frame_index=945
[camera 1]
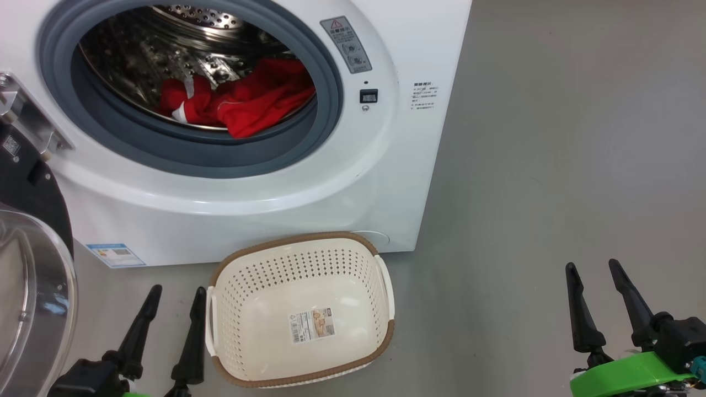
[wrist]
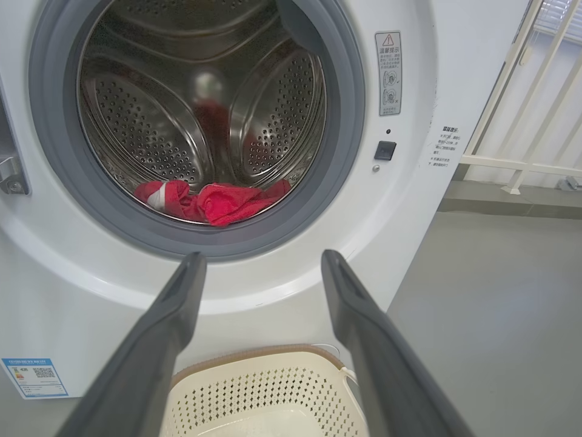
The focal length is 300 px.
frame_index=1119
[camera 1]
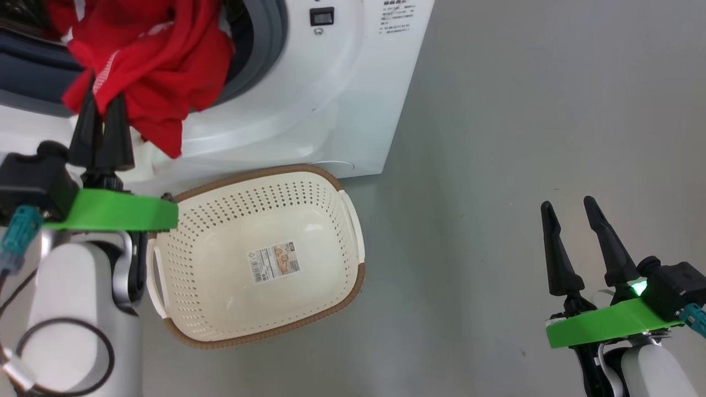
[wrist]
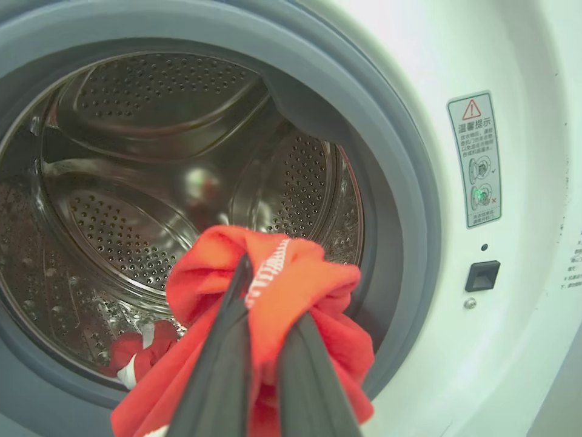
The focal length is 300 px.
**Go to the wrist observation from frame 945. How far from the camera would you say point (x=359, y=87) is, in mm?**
320

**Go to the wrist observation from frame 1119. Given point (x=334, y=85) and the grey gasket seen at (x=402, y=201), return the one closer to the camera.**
point (x=334, y=85)

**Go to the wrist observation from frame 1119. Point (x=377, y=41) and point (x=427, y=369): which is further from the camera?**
point (x=427, y=369)

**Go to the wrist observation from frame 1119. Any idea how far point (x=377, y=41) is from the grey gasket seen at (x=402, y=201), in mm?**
83

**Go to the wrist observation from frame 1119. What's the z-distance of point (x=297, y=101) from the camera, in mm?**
169

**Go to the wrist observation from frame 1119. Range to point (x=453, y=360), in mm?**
239

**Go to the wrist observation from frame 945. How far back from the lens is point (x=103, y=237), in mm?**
338

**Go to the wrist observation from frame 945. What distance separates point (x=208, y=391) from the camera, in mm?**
448

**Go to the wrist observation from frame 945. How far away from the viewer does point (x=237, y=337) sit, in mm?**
468

